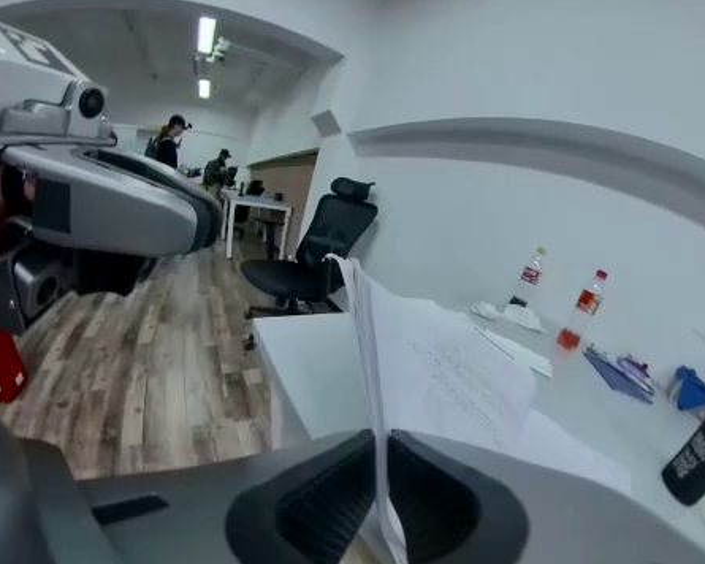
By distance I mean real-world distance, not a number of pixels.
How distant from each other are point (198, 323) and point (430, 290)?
1.558m

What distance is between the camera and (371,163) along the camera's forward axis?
5.989 feet

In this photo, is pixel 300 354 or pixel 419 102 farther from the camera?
pixel 419 102

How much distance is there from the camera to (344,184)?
1.763 meters

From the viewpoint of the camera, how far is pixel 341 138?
1.903 m

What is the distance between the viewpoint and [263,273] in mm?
1436

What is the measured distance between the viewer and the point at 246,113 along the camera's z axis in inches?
185.03

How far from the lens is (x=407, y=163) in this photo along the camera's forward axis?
1.503 m

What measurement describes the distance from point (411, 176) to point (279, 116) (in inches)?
137.21

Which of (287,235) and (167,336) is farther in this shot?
(287,235)

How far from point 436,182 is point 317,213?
37.12 inches

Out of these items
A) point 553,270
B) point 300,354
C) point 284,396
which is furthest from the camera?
point 553,270

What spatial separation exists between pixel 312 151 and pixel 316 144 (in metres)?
0.126

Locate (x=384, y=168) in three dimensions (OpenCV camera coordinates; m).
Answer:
(0.219, -0.833, 1.698)

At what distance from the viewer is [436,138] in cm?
131.2

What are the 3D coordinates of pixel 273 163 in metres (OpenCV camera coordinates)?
(-1.424, -2.118, 4.114)

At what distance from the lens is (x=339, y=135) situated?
1.918 metres
